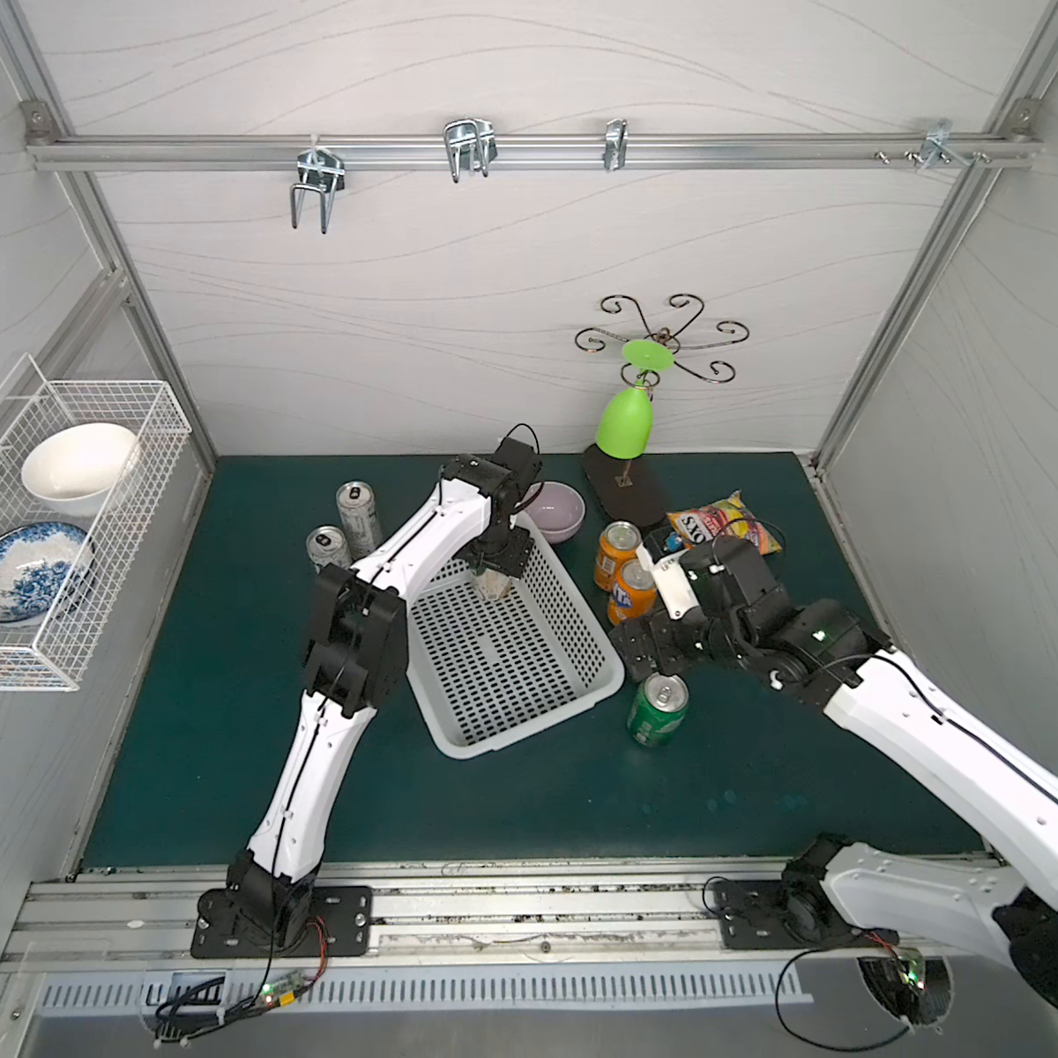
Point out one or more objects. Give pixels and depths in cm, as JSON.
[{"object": "orange Schweppes can", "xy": [630, 598], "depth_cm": 93.8}, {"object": "orange Fanta can", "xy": [619, 540], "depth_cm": 99.0}, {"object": "green soda can", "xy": [659, 707], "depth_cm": 81.2}, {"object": "green plastic goblet", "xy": [622, 432], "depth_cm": 100.6}, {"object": "Fox's fruits candy bag", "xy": [725, 517], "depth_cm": 111.4}, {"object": "aluminium base rail", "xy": [569, 913], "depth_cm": 76.8}]
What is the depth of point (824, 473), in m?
1.29
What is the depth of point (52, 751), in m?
0.82
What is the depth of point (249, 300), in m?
1.01
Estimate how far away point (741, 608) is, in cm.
56.5
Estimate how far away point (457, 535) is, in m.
0.70
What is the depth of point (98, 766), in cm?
91.4
